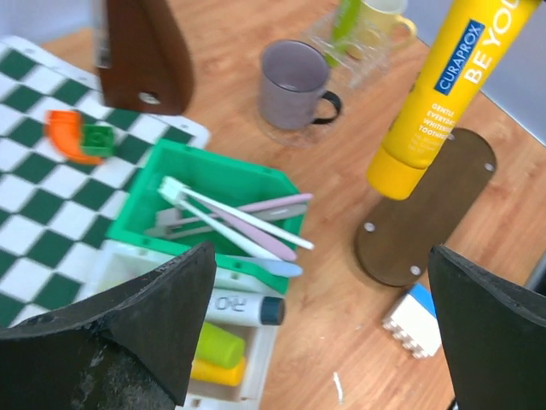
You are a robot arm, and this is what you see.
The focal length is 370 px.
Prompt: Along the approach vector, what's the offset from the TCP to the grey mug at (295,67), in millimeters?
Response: around 393 mm

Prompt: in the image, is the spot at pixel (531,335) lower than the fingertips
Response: yes

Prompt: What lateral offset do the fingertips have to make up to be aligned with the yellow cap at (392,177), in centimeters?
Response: right: 4 cm

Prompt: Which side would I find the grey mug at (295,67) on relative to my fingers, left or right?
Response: left

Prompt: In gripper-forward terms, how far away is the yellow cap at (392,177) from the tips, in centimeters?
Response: around 6 cm

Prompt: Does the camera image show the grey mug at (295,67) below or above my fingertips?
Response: above

